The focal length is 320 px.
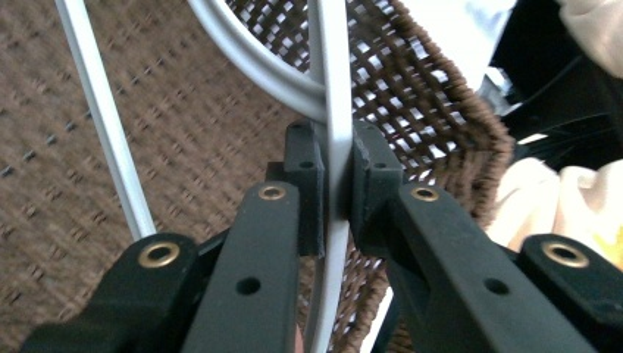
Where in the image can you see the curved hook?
(250, 66)

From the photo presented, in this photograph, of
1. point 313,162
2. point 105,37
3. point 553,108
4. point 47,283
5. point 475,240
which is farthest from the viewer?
point 553,108

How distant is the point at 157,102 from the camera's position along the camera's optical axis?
0.206 metres

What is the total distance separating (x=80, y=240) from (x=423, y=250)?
18.1 cm

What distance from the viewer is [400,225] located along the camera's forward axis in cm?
7.8

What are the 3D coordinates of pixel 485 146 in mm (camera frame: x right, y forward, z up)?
(104, 190, 18)

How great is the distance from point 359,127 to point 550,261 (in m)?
0.064

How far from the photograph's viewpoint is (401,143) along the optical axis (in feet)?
0.766

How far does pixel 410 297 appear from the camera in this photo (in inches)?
2.90

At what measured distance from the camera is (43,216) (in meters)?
0.164

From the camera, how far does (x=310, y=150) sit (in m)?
0.096

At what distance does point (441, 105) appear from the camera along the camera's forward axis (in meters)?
0.193

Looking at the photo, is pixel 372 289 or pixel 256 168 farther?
pixel 256 168

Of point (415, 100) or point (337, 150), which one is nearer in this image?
point (337, 150)

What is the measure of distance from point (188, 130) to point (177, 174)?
31 millimetres

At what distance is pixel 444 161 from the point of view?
0.216 metres

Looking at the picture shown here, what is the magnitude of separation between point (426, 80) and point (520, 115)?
1.722 feet

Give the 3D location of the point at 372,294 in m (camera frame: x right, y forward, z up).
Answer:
(0.033, 0.175, -0.065)
